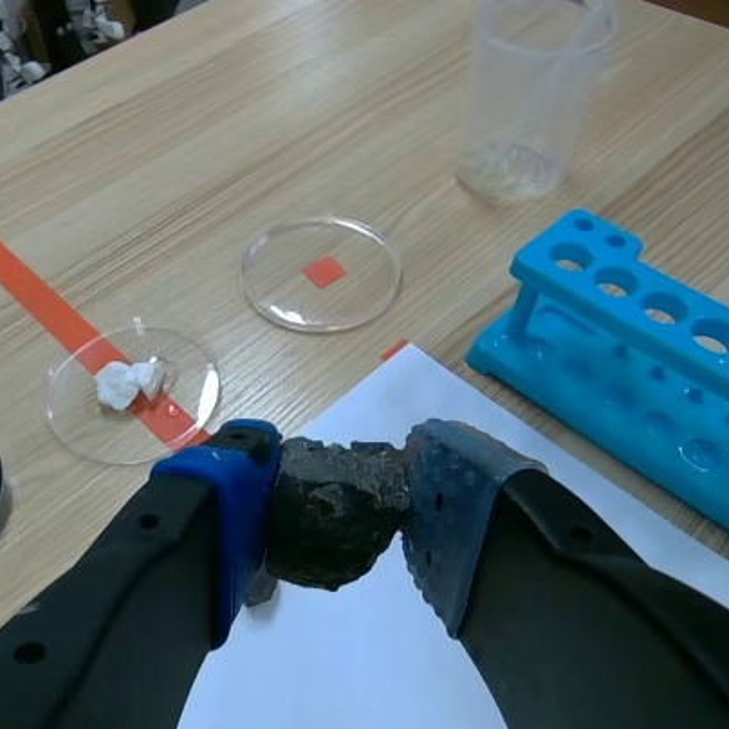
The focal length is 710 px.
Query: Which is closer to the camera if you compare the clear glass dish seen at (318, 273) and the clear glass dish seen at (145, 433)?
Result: the clear glass dish seen at (145, 433)
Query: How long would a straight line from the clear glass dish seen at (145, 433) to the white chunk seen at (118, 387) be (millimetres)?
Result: 27 mm
